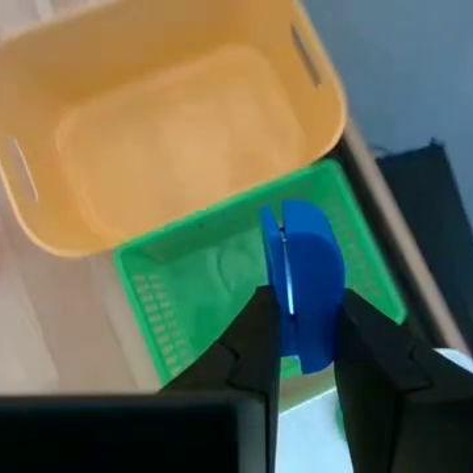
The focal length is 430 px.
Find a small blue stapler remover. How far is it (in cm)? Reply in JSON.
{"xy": [302, 281], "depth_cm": 9.2}
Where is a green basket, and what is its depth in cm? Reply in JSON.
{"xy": [231, 289], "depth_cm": 31.0}
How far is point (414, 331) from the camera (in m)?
0.30
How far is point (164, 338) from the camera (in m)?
0.27
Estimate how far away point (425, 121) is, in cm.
124.2
